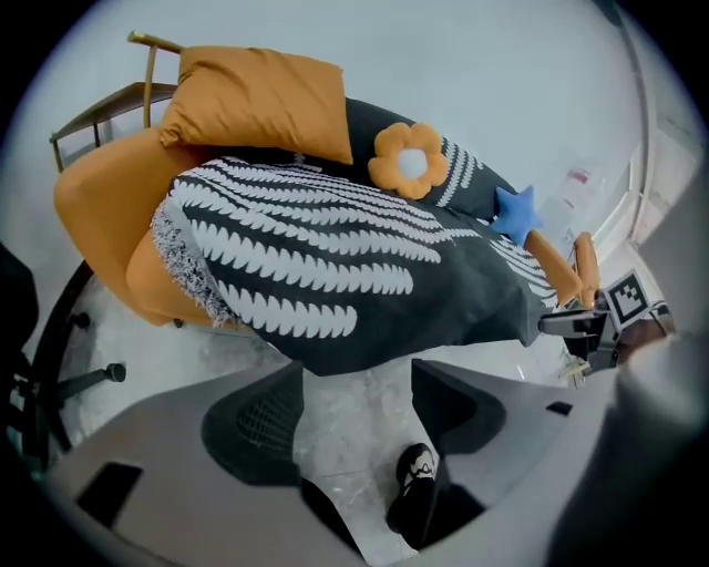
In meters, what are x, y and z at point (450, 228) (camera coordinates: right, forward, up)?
(0.282, 0.463, 0.163)

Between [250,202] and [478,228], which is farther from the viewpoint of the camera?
[478,228]

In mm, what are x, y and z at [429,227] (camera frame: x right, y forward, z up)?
(181, 399, 139)

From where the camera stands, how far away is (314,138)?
0.333 metres

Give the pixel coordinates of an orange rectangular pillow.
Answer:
[255, 101]

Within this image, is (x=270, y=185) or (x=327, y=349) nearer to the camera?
(x=327, y=349)

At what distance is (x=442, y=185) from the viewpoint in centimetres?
60.6

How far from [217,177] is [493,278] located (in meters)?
0.645

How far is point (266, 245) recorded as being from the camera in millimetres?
196

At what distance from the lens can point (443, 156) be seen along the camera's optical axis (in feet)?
1.626

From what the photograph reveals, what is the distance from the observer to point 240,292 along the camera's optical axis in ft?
0.557

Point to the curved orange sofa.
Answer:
(93, 198)

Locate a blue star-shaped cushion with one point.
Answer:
[512, 213]

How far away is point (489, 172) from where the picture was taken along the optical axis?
1.947 ft

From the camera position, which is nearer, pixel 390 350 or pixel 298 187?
pixel 390 350

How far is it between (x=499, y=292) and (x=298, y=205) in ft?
1.551

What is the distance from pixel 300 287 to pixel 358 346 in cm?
11.6

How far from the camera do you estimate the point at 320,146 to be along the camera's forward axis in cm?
35.9

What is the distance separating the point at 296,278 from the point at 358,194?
0.294 meters

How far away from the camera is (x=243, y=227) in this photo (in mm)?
185
